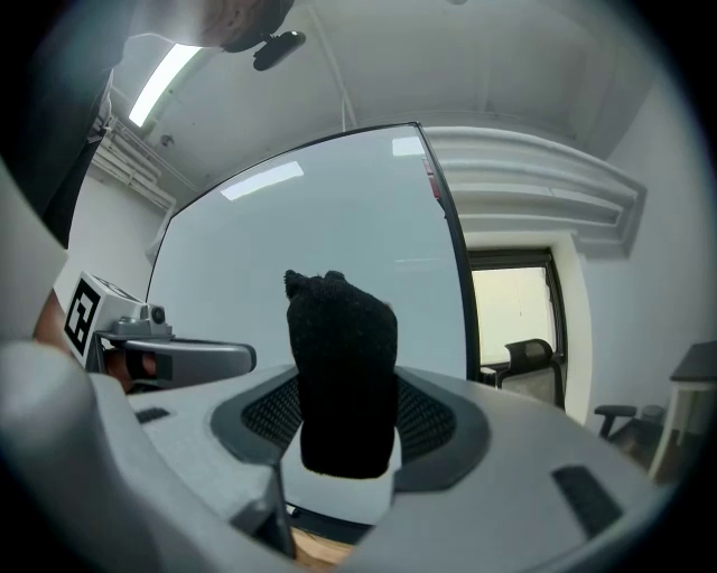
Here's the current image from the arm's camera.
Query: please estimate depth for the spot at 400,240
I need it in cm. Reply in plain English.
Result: Along the camera's viewing axis, the spot at 400,240 is 28.7 cm out.
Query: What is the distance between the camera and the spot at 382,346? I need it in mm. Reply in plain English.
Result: Along the camera's viewing axis, the spot at 382,346 is 88 mm out.
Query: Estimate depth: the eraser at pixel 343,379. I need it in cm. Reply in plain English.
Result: Looking through the camera, the eraser at pixel 343,379 is about 8.2 cm away.
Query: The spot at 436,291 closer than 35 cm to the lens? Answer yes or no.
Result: Yes.
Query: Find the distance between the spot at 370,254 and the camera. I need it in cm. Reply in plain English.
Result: Seen from the camera, the spot at 370,254 lies at a depth of 29.4 cm.
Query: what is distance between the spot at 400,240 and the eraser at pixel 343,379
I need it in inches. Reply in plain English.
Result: The distance separating the spot at 400,240 and the eraser at pixel 343,379 is roughly 10.1 in.
